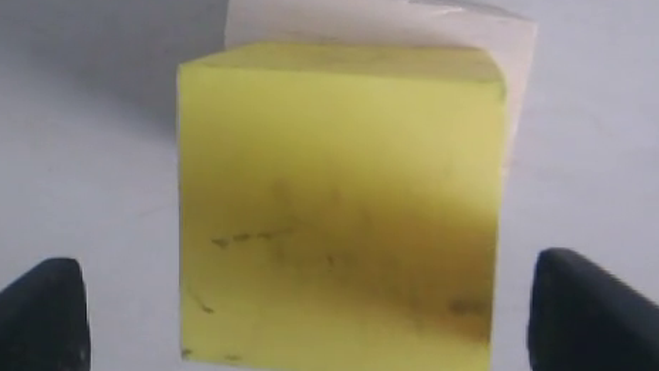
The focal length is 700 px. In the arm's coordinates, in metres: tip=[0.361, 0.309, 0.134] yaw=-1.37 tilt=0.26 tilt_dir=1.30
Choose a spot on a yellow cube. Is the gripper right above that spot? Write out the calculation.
Yellow cube: at (341, 165)
Where the gripper would land: (322, 275)
Gap right in the image ≈ 0.002 m
Gap up in the image ≈ 0.021 m
Image right, in the arm's axes = (cos(yaw), sin(yaw)) = (cos(-1.37), sin(-1.37)) = (0.199, -0.980)
Image up, in the arm's axes = (-sin(yaw), cos(yaw)) = (0.980, 0.199)
Move = gap right · image right + gap up · image up = 0.002 · (0.199, -0.980) + 0.021 · (0.980, 0.199) = (0.021, 0.002) m
New position = tip + move = (0.361, 0.309) + (0.021, 0.002) = (0.382, 0.311) m
Distance to move = √(0.021² + 0.002²) = 0.021 m
Lined up (within 0.02 m)? 0.021 ≥ 0.02, so no
